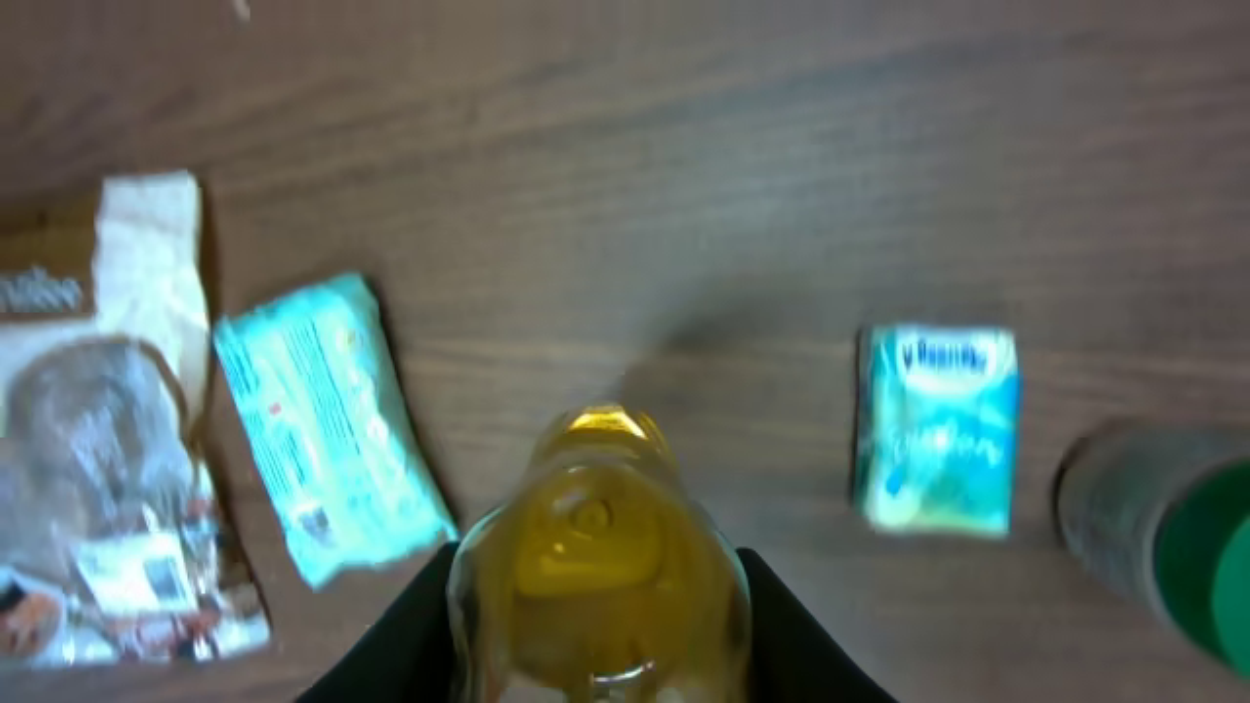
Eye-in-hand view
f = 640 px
The estimated length of the small Kleenex pack @ x=940, y=373 is 74 millimetres.
In reality, the packet @ x=301, y=350 is 71 millimetres wide.
Taking its longest dimension, the packet @ x=301, y=350 measures about 129 millimetres.
The real-world distance between the bottle @ x=600, y=602 and the small Kleenex pack @ x=940, y=373 is approximately 196 millimetres.
